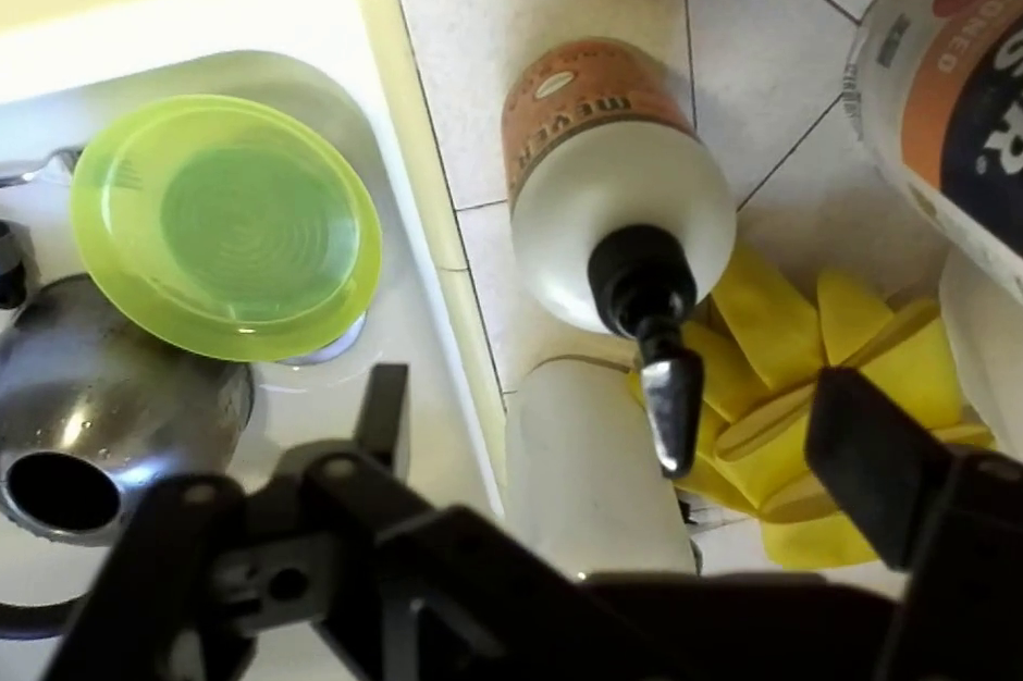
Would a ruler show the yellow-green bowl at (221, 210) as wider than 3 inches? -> Yes.
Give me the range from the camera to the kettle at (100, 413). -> The camera sees the kettle at (100, 413) at a depth of 52.7 centimetres.
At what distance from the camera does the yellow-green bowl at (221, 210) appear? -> The yellow-green bowl at (221, 210) sits 49.5 centimetres from the camera.
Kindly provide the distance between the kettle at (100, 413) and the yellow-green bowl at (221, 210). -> The kettle at (100, 413) and the yellow-green bowl at (221, 210) sit about 16.1 centimetres from each other.
